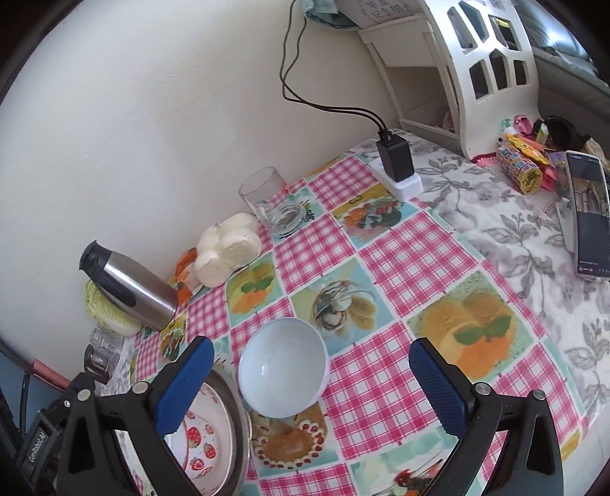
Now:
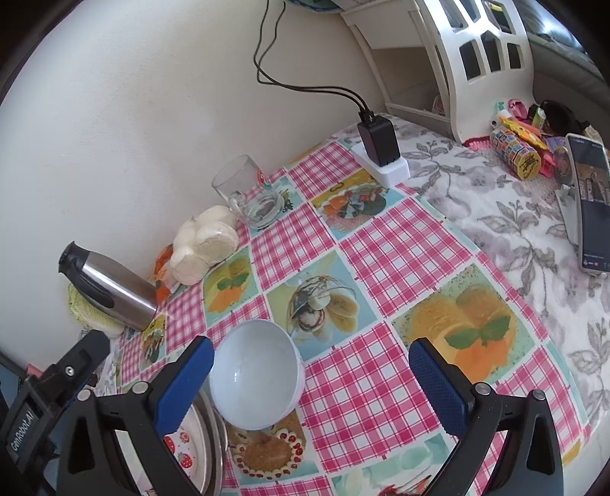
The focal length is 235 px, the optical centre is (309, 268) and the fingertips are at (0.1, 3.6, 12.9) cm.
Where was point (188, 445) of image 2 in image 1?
[213, 437]
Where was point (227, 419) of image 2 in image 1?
[254, 410]
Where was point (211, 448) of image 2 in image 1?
[236, 439]
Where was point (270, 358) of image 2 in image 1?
[297, 353]
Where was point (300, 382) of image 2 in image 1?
[326, 375]
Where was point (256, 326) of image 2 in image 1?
[285, 324]
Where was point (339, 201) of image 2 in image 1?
[358, 213]
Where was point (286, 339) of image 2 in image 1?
[314, 335]
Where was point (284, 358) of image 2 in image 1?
[311, 353]
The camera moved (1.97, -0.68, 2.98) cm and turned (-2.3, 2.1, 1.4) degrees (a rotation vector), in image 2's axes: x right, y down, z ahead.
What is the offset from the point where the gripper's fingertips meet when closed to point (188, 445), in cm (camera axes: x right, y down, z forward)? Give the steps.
Match in image 1: (213, 437)
Lens distortion: too large to triangulate
Depth ~ 21.4 cm
Right of the camera ~ -16.0 cm
Down from the camera ~ 23.5 cm
Offset = (right, down, depth) - fingertips = (-16.0, 23.5, 21.4) - (0.1, 3.6, 12.9) = (-16.1, 19.9, 8.5) cm
Would closing now pinch that exact spot? no
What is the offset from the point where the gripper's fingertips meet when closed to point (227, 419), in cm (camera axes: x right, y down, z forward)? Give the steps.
Match in image 1: (254, 410)
Lens distortion: too large to triangulate
Depth ~ 18.9 cm
Right of the camera ~ -8.2 cm
Down from the camera ~ 15.0 cm
Offset = (right, down, depth) - fingertips = (-8.2, 15.0, 18.9) - (0.1, 3.6, 12.9) = (-8.3, 11.4, 6.0) cm
Would closing now pinch that exact spot? no
